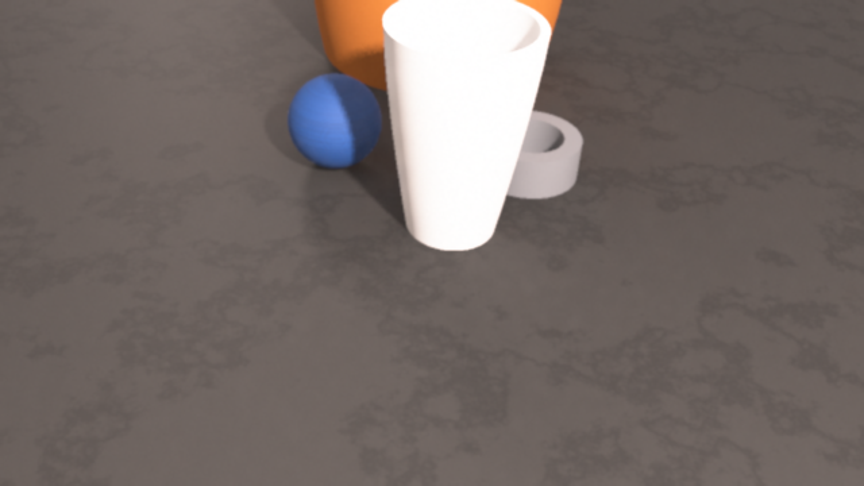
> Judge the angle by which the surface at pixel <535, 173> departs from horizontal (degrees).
About 90 deg
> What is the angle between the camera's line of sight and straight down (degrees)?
About 54 deg
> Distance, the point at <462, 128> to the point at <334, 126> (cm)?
About 8.3 centimeters
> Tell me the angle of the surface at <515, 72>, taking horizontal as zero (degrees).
About 86 deg
